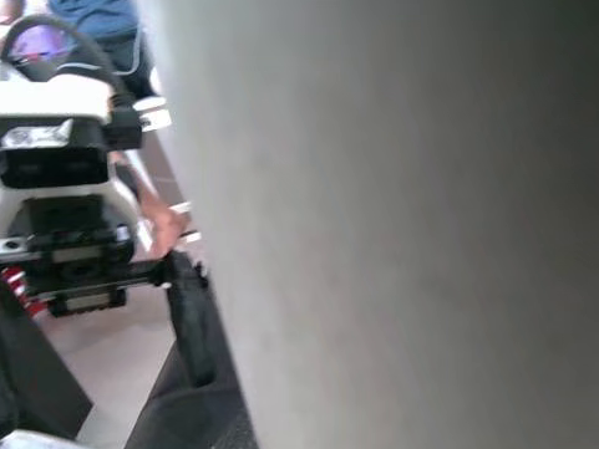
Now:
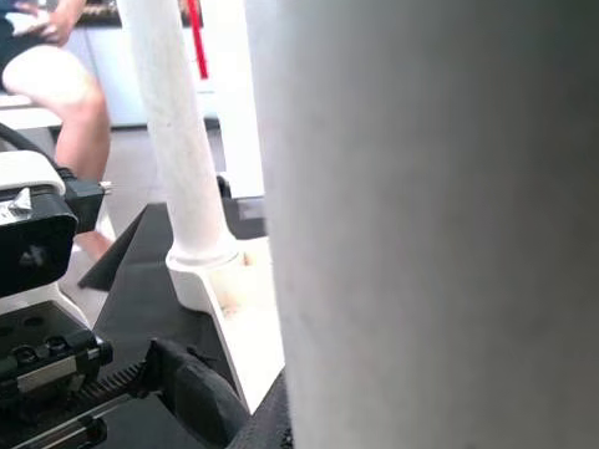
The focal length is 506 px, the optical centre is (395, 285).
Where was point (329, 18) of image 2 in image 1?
out of view
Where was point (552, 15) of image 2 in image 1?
out of view
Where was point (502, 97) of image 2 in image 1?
out of view
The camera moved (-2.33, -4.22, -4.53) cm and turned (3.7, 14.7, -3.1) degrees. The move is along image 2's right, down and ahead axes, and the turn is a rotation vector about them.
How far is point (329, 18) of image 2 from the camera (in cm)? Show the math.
Match in image 1: out of view, so can't triangulate
Depth by eye ≈ 4.2 cm
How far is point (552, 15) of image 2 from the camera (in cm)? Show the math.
Match in image 1: out of view, so can't triangulate
Depth by eye ≈ 3.8 cm
